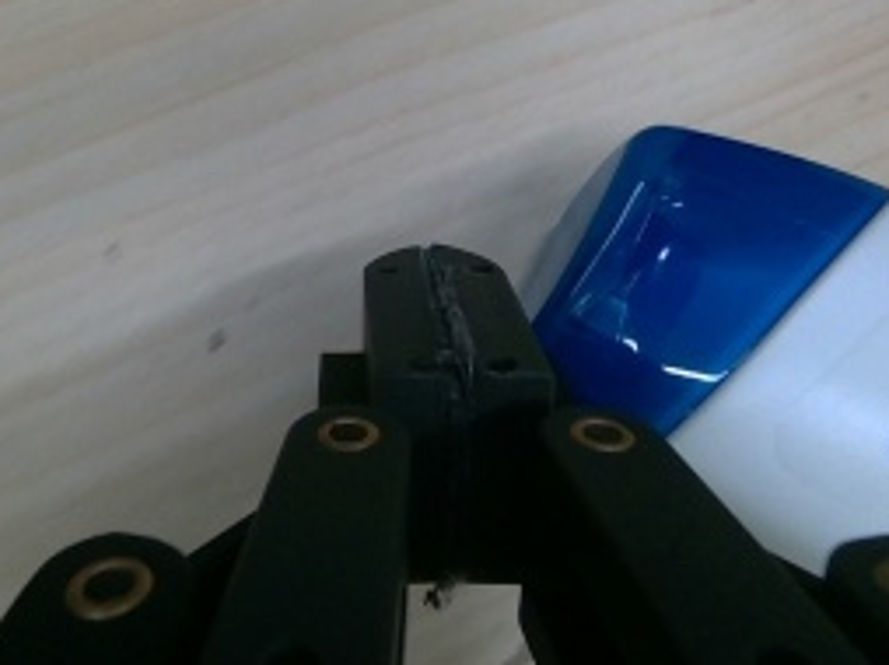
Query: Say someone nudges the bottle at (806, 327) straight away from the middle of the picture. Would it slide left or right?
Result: right
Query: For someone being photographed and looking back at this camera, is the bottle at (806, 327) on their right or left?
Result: left
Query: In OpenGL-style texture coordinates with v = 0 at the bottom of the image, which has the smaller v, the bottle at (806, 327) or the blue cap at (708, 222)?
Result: the bottle
